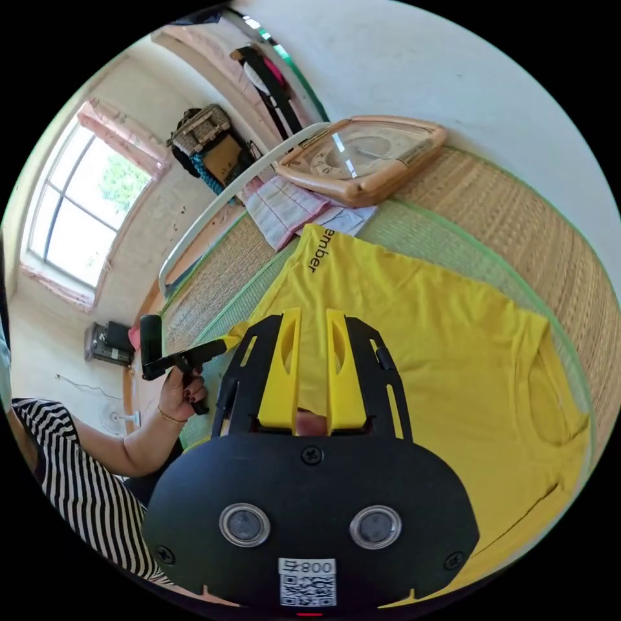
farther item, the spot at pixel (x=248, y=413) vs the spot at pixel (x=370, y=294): The spot at pixel (x=370, y=294).
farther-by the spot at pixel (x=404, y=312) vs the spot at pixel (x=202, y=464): 7.8 in.
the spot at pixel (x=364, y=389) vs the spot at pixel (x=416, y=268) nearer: The spot at pixel (x=364, y=389).
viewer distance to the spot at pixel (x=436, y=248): 9.7 in.
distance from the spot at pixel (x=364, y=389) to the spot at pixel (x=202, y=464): 2.6 in.
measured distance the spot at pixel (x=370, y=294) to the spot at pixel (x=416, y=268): 3.3 in.
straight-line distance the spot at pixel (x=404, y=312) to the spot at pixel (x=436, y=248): 5.2 in.
